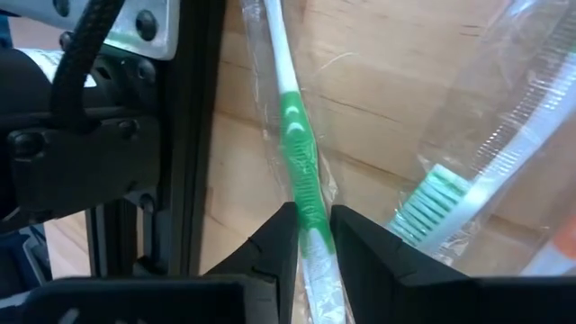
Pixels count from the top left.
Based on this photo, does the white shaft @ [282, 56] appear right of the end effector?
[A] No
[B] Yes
[A] No
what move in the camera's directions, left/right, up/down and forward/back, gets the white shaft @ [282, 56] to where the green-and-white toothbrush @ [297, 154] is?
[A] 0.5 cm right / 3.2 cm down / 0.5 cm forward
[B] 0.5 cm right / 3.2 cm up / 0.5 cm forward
[A] 0.5 cm right / 3.2 cm down / 0.5 cm forward
